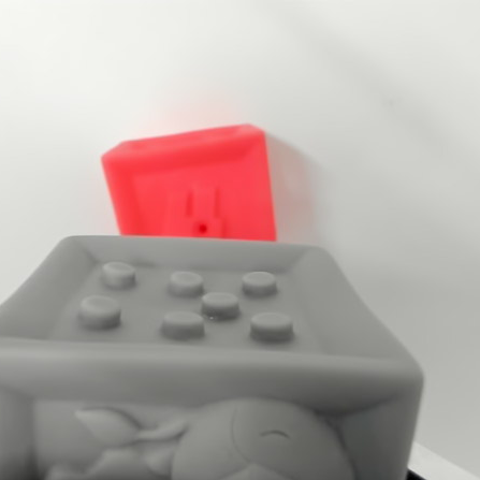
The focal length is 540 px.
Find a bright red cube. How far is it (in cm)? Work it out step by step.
Pixel: (192, 185)
Edges: (111, 198), (271, 181)
Size in the image = √((271 − 111)² + (198 − 181)²) = 161 px
Real size ≈ 5.5 cm
Depth = focal length × real size / size in the image = 540 × 5.5 / 161 = 18.4 cm
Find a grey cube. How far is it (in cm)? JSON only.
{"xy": [190, 376], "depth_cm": 6.8}
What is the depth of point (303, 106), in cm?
22.4
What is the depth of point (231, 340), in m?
0.08
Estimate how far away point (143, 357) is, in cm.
6.8
